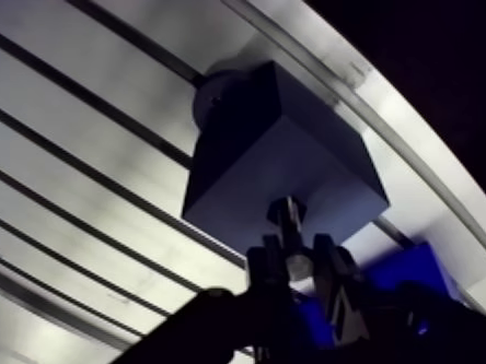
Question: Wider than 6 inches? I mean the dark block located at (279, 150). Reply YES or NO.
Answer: NO

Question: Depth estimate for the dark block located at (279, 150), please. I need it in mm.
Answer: 179

